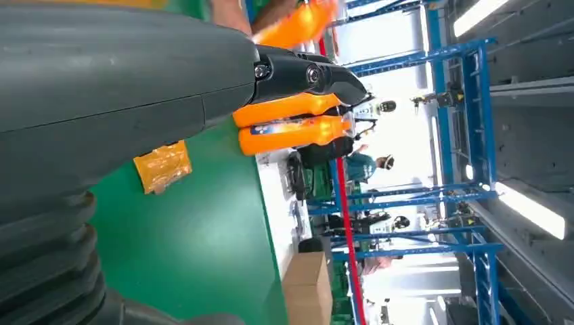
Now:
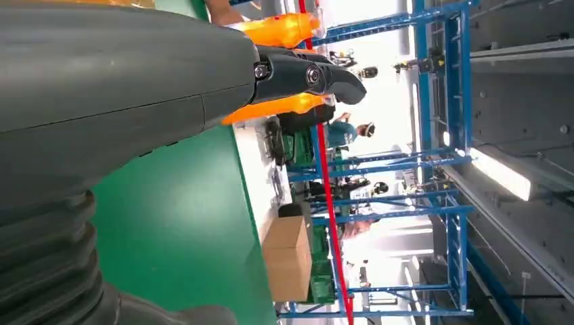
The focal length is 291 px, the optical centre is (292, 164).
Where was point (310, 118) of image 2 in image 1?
[329, 150]
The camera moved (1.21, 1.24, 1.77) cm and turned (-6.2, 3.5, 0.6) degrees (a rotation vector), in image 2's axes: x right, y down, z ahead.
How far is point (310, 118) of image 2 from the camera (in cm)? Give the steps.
In image 1: (329, 150)
Lens distortion: small
Without the rotation = (329, 150) rotated by (6.2, -3.5, -0.6) degrees = (311, 118)
Disparity in x = 311 - 310 = 1 px, too small to triangulate
Estimated depth: about 225.6 cm
